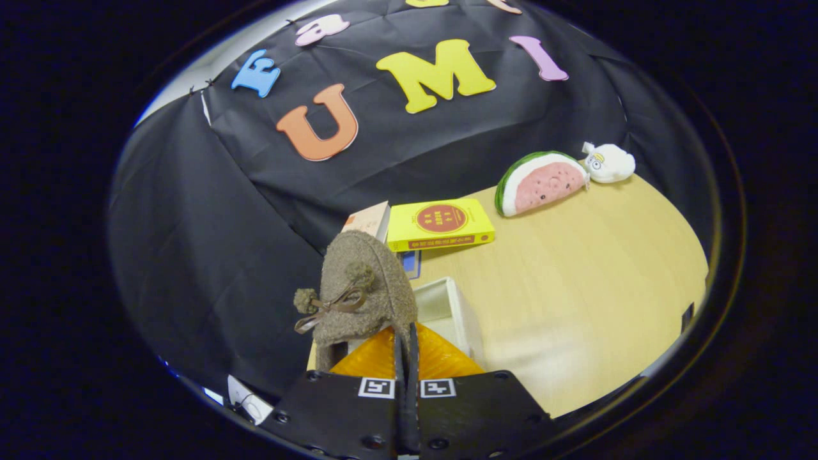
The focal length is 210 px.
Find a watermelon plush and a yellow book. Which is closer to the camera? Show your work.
Watermelon plush: at (546, 176), depth ≈ 44.6 cm
Yellow book: at (432, 224), depth ≈ 52.9 cm
Comparison: 44.6 < 52.9
Closer to the camera: watermelon plush
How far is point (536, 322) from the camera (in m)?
0.297
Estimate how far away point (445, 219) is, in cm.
54.1
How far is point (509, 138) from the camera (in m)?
0.661
